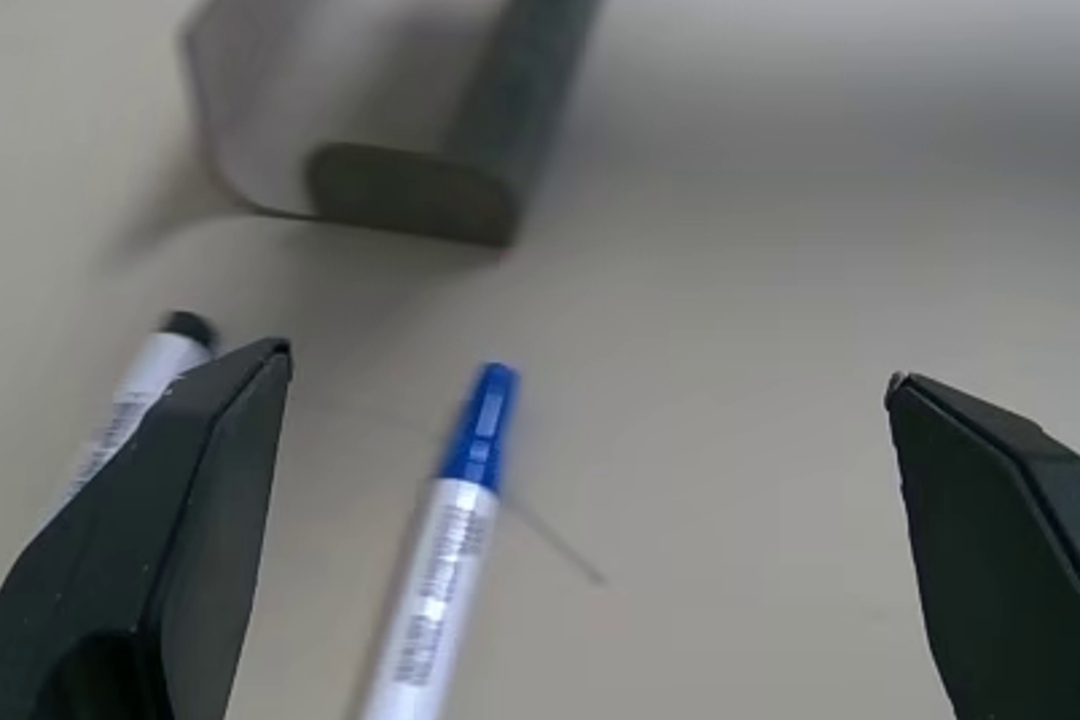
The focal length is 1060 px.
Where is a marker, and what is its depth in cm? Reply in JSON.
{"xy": [455, 530], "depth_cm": 21.2}
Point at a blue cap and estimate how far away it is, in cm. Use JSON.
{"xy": [479, 441], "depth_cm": 22.8}
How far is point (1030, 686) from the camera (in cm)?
9.0
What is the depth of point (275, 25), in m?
0.301
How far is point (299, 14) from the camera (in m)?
0.316
